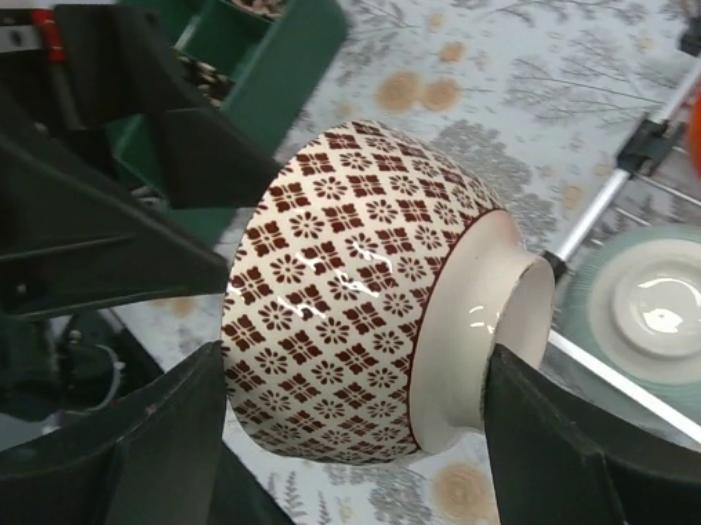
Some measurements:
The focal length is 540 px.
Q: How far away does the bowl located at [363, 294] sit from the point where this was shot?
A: approximately 129 millimeters
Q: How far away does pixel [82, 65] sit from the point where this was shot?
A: approximately 234 millimeters
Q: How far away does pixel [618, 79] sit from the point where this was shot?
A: approximately 382 millimeters
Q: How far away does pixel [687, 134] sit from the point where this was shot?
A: approximately 299 millimeters
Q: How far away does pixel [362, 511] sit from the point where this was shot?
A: approximately 392 millimeters
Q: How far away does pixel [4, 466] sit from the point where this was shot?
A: approximately 67 millimeters
